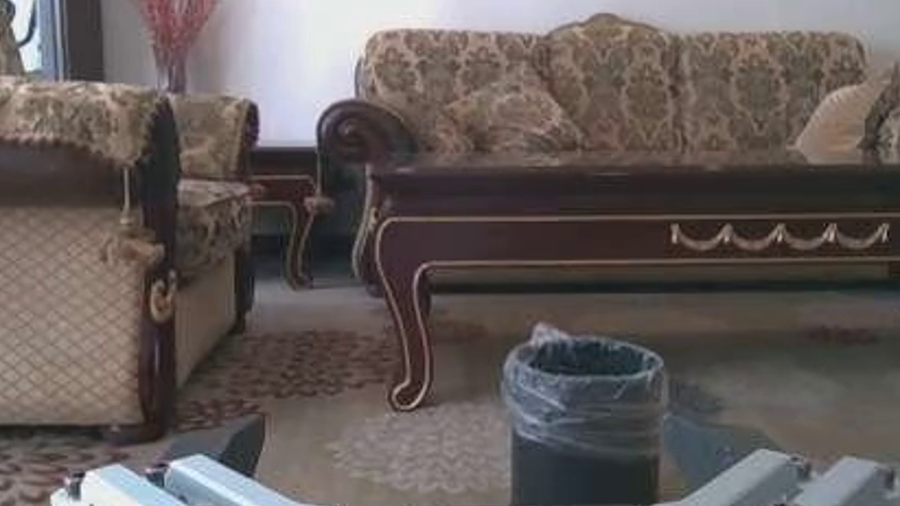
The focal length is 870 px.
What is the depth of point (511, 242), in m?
1.763
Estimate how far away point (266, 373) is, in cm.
206.6
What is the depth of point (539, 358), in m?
1.345
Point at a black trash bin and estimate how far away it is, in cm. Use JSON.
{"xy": [585, 397], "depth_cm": 115.3}
